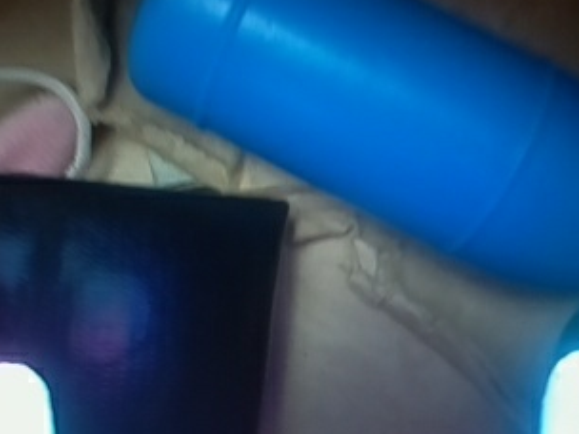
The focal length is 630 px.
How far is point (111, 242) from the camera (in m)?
0.079
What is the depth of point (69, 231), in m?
0.076
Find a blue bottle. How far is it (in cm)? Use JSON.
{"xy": [437, 141], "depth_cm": 8.2}
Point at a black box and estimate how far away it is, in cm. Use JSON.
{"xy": [122, 339], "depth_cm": 7.9}
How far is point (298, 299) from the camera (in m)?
0.107
